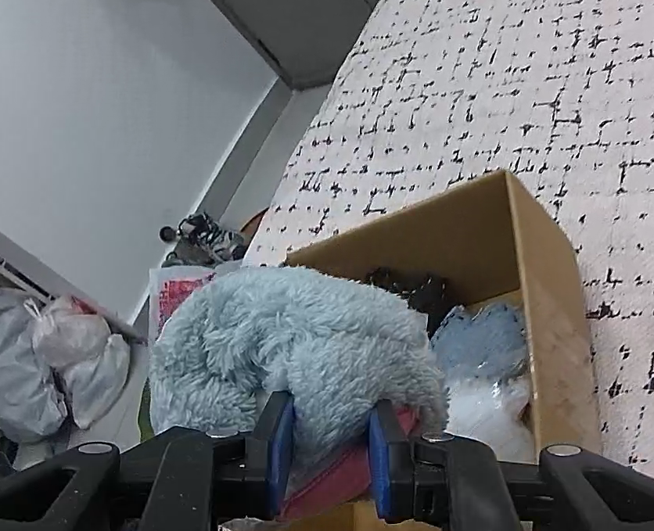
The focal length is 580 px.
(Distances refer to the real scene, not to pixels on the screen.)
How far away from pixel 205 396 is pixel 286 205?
0.404m

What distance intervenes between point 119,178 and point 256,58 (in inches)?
23.84

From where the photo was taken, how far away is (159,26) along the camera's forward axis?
4.802ft

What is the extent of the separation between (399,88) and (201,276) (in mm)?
816

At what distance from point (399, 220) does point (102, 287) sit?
48.51 inches

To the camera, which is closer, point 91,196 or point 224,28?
point 91,196

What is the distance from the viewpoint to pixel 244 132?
1.671 m

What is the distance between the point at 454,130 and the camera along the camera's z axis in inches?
18.28

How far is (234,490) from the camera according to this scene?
9.3 centimetres

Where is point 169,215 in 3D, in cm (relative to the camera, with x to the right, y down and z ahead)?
(-42.0, -13.4, 151.7)

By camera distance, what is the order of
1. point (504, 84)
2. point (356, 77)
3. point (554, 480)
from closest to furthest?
point (554, 480), point (504, 84), point (356, 77)

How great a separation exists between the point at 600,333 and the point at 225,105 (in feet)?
4.926

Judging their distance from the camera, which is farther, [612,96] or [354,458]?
[612,96]

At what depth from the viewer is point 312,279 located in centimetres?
15.4

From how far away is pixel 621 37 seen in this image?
15.68 inches

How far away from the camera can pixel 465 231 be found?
12.09 inches

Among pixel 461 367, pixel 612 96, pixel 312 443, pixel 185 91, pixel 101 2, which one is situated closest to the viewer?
pixel 312 443

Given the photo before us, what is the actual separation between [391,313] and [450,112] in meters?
0.363

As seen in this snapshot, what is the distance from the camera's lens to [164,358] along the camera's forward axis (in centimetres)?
16.2

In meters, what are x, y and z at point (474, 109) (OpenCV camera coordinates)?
(0.120, -0.128, 0.456)

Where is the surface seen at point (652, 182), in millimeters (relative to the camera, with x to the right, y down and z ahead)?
(198, -51, 315)

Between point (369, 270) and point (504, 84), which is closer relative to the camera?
point (369, 270)

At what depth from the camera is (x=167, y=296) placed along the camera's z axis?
4.206 ft
